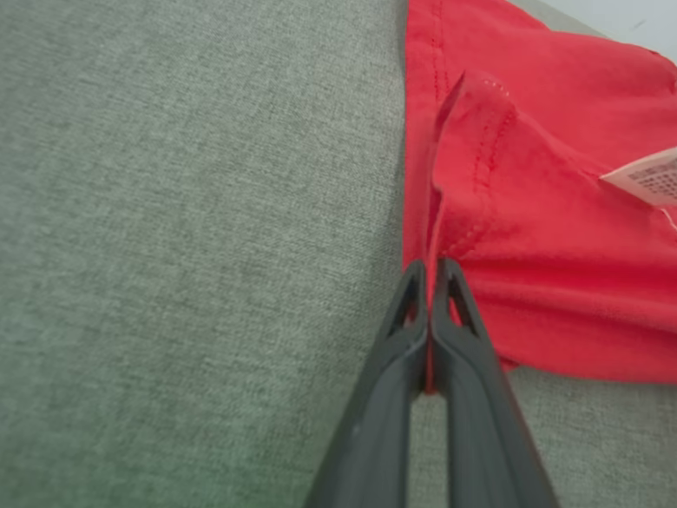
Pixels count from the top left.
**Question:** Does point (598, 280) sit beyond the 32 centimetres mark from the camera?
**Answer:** nope

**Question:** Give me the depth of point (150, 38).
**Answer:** 14.9 centimetres

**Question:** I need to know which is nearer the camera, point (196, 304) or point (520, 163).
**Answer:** point (196, 304)

